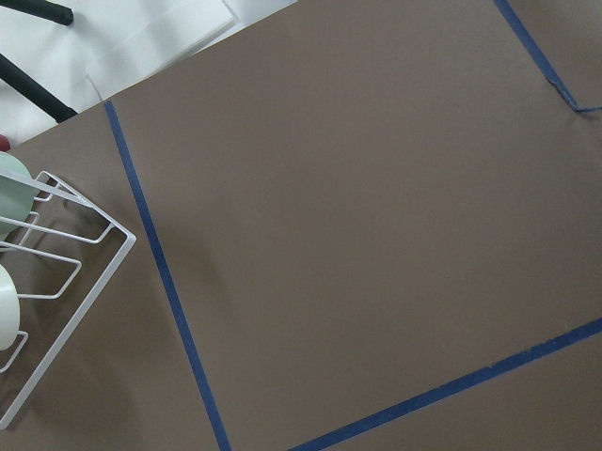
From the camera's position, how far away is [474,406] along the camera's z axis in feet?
1.155

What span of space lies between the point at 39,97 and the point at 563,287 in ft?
1.999

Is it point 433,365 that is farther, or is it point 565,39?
point 565,39

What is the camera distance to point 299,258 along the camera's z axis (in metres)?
0.401

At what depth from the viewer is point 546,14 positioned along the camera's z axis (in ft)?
1.325

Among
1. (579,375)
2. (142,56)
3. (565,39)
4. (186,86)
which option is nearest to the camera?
(579,375)

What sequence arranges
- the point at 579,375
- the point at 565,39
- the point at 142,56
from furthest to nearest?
1. the point at 142,56
2. the point at 565,39
3. the point at 579,375

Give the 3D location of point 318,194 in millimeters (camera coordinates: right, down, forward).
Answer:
(16, -31, 410)

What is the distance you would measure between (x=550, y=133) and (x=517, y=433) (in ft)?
0.828

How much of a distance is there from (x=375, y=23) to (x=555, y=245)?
26.7cm

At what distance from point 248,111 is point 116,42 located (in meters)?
0.299

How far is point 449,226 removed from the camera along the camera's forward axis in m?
0.383

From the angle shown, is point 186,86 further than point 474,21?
Yes

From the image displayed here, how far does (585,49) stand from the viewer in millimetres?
391

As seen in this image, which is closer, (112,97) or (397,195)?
(397,195)

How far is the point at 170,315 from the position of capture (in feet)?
1.357

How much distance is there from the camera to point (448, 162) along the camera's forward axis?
394 millimetres

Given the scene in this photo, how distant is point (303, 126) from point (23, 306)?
337 millimetres

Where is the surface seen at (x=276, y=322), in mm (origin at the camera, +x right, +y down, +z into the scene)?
(-23, 85, 394)

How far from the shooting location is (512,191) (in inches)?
14.92

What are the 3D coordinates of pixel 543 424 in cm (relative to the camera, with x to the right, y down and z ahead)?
(18.9, 15.4, 34.1)

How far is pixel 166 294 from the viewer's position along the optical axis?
1.373 ft

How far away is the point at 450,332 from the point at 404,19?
0.300m
